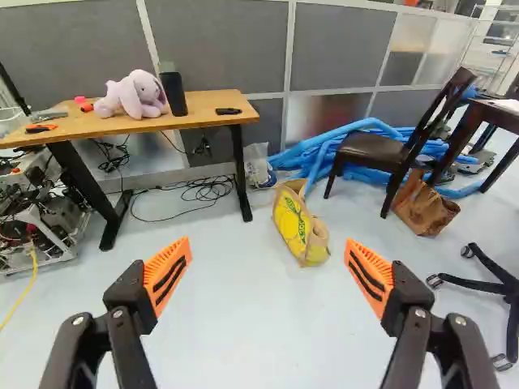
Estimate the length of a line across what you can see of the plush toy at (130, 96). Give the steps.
Physical size ≈ 16.6 cm
Opposite edges: (128, 75), (132, 117)
Size in pixels = sqrt((132 - 128)^2 + (117 - 75)^2) = 42 px
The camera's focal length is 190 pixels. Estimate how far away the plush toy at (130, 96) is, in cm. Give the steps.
Depth = focal length * physical size / size in pixels = 190 * 16.6 / 42 = 75.1 cm
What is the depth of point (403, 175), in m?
1.188
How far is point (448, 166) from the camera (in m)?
1.299
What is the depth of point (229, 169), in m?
1.784
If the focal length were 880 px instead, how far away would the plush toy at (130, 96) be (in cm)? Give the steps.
Depth = focal length * physical size / size in pixels = 880 * 16.6 / 42 = 347.8 cm
